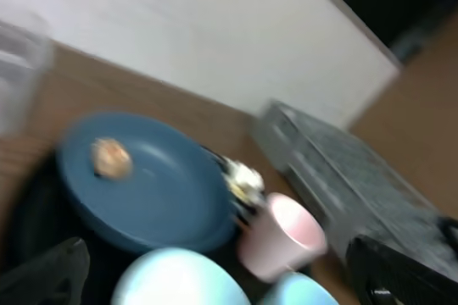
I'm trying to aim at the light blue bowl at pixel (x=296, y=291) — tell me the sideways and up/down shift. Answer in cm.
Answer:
right 6.8 cm, down 13.9 cm
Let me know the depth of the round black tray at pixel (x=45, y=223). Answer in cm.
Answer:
24.1 cm
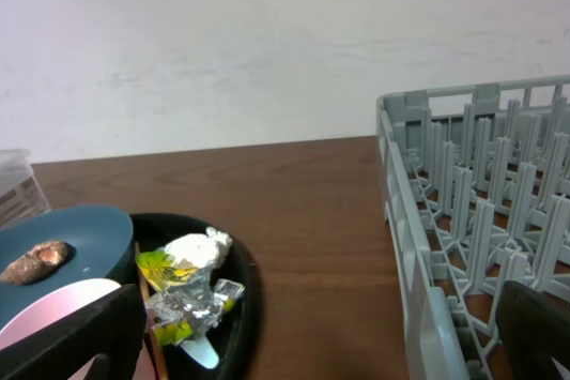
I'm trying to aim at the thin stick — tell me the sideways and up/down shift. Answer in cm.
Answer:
left 11.0 cm, down 13.3 cm
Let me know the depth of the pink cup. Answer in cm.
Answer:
22.6 cm
